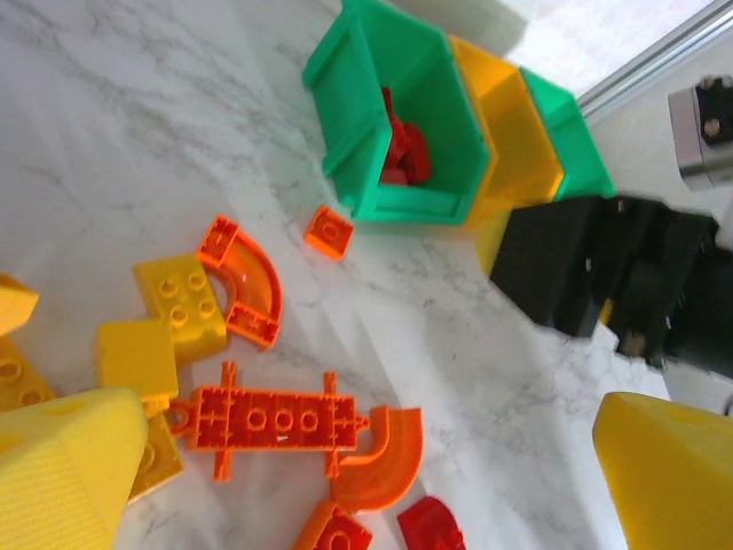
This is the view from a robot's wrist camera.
Which lies at a greater distance from the gripper's fingertips, the small orange square or the long orange plate near x=269, y=418?
=> small orange square
Say whether the long orange plate near x=269, y=418 appears up or down from the yellow brick near x=183, y=304 in the image.
=> down
If the gripper wants to steer clear of the yellow brick near x=183, y=304, which way should it move laterally?
=> right
